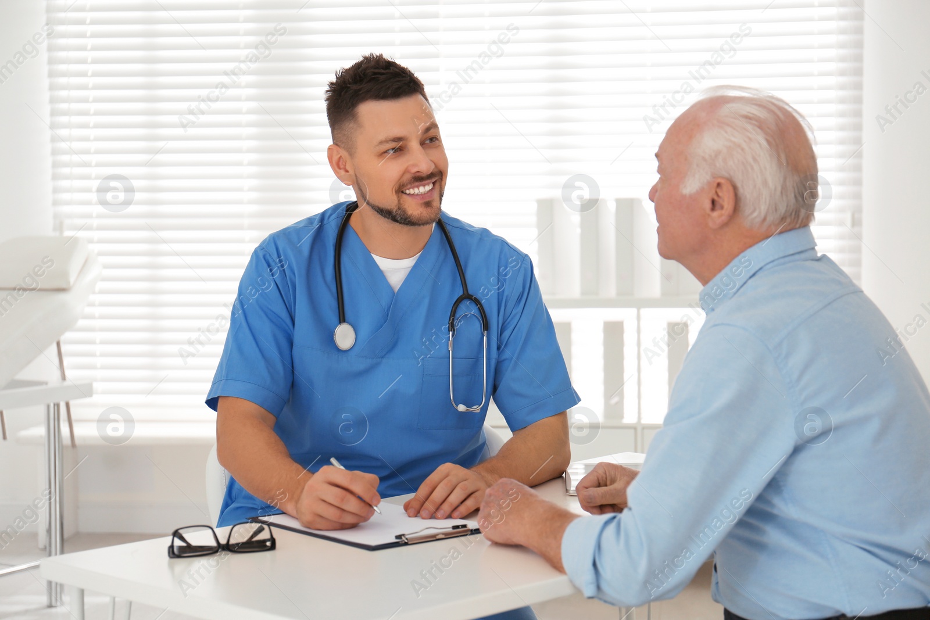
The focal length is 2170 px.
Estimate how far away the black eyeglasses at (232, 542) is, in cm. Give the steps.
Opposite edges: (168, 546), (274, 538)
Real span: about 17.1 cm
Apparent span = sqrt((274 - 168)^2 + (546 - 538)^2) = 106 px
Depth = focal length * real span / apparent span = 2170 * 17.1 / 106 = 350.1 cm
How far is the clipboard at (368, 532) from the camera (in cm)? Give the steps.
Opposite edges: (249, 519), (479, 532)
Real span: about 37.7 cm
Apparent span = sqrt((479 - 249)^2 + (532 - 519)^2) = 230 px
Depth = focal length * real span / apparent span = 2170 * 37.7 / 230 = 355.7 cm
